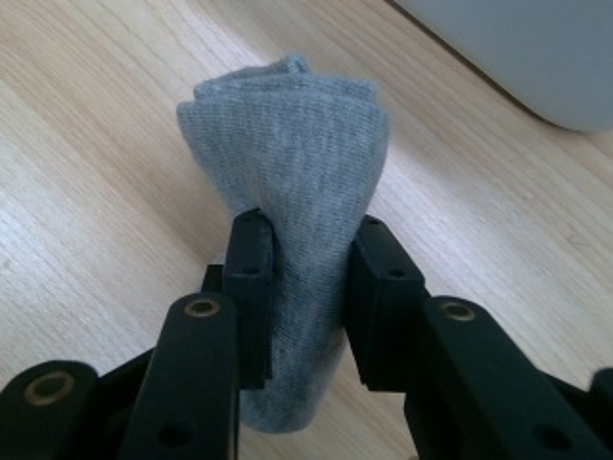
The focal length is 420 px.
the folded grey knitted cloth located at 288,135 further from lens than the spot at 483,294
no
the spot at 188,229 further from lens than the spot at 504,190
no
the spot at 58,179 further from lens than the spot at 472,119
no
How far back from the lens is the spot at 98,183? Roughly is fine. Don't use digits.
thirteen centimetres
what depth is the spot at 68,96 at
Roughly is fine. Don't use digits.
thirteen centimetres
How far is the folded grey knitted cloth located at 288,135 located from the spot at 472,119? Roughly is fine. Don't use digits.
ten centimetres
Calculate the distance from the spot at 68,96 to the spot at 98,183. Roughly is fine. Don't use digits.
three centimetres
